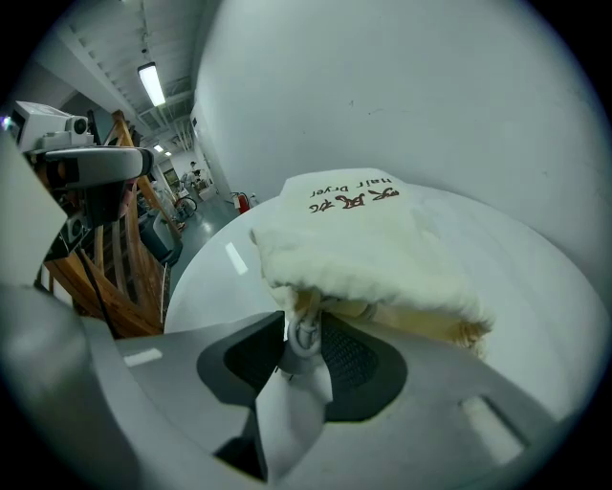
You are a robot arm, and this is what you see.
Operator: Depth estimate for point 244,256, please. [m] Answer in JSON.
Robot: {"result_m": 0.221}
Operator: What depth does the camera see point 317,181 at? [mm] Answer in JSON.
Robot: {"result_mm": 194}
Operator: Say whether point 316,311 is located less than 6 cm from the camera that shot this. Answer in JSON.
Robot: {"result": false}
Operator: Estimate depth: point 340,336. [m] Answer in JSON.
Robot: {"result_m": 0.074}
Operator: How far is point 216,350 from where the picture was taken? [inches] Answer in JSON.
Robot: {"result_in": 1.9}
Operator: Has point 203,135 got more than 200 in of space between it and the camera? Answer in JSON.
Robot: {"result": false}
